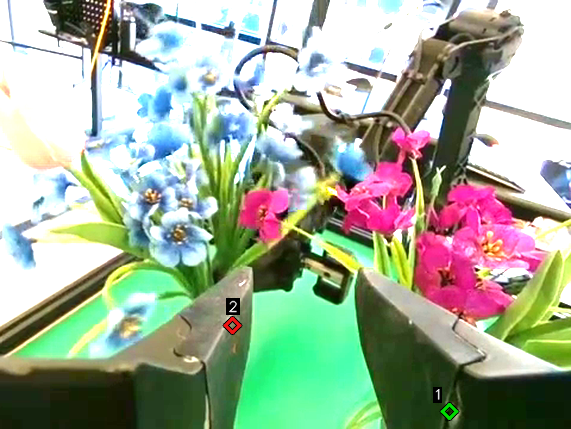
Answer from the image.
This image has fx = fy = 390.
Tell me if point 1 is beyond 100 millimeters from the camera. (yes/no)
No.
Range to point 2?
79 millimeters.
